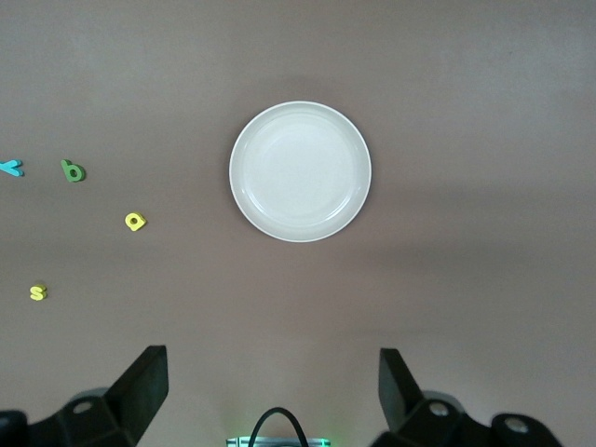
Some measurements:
I'd like the distance from the camera to the plate.
Answer: 52.2 cm.
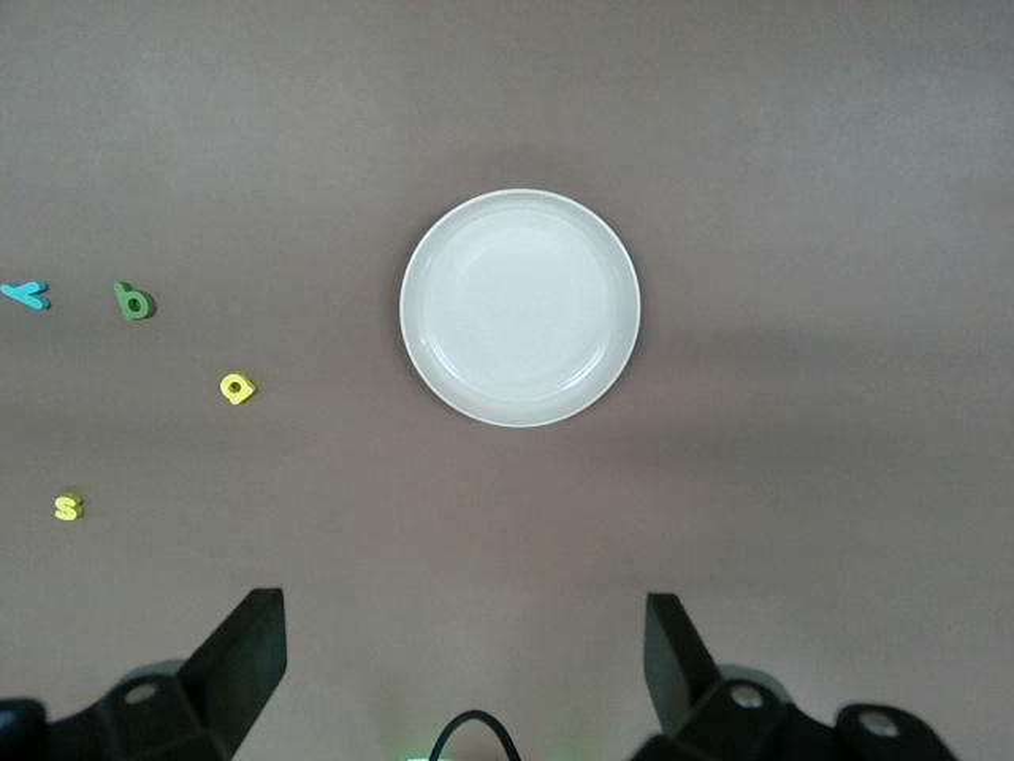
I'd like the distance from the camera to the plate.
Answer: 51.8 cm.
